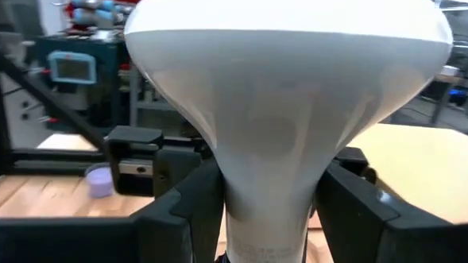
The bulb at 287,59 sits 63 mm from the gripper's fingertips.
